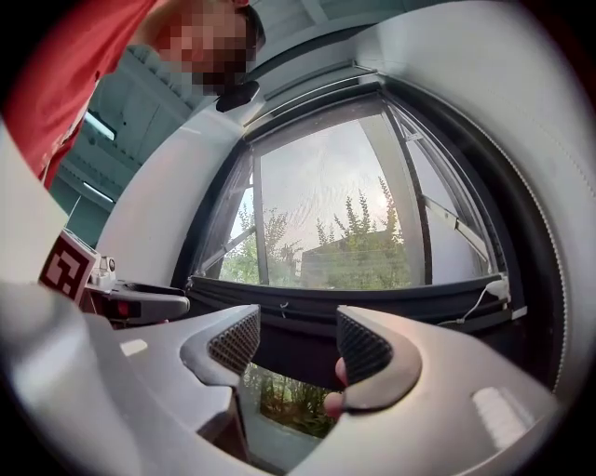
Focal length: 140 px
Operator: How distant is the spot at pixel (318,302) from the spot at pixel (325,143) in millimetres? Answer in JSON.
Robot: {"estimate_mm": 632}
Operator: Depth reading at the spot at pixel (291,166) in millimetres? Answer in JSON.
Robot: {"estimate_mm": 622}
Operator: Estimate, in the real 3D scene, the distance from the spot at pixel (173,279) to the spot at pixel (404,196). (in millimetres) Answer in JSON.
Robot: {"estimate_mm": 804}
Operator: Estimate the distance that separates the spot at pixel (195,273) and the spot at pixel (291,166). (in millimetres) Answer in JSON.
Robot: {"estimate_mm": 583}
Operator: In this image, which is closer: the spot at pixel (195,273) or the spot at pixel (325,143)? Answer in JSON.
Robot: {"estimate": "spot at pixel (195,273)"}
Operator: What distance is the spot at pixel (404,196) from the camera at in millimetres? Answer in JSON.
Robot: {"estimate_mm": 419}
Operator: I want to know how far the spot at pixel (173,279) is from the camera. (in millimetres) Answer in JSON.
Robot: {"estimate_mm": 342}
